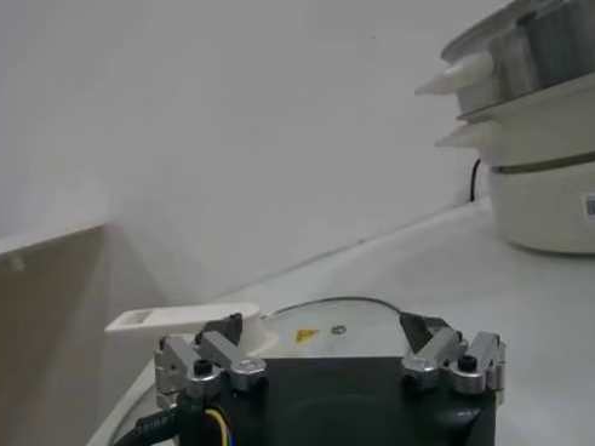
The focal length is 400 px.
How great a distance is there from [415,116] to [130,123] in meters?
0.494

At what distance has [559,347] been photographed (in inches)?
9.61

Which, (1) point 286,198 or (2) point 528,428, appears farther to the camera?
(1) point 286,198

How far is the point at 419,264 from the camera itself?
48.9 centimetres

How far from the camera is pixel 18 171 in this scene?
0.716 meters

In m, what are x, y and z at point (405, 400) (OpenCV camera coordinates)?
(0.037, 0.061, 0.137)

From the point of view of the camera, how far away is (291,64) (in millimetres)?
679

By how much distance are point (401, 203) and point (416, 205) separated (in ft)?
0.086

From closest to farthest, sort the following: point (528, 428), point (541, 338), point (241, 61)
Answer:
1. point (528, 428)
2. point (541, 338)
3. point (241, 61)

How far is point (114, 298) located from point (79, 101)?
0.359m

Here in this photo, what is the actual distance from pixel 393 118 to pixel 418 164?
91 millimetres

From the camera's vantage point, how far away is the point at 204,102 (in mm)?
690

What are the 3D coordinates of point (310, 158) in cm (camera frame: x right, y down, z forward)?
(2.3, -11.3, 70.1)

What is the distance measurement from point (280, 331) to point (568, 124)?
32.8 cm

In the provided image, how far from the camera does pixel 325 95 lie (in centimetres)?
68.5

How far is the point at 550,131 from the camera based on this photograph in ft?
1.023

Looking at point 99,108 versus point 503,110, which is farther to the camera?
point 99,108

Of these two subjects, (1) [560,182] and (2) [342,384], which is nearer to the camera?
(2) [342,384]

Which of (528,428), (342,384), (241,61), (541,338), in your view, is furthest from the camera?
(241,61)

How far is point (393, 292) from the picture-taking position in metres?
0.436

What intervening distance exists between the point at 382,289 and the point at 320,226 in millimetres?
272

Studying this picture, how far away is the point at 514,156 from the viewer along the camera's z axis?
0.352 meters

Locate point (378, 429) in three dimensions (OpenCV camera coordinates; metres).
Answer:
(0.025, 0.063, 0.120)
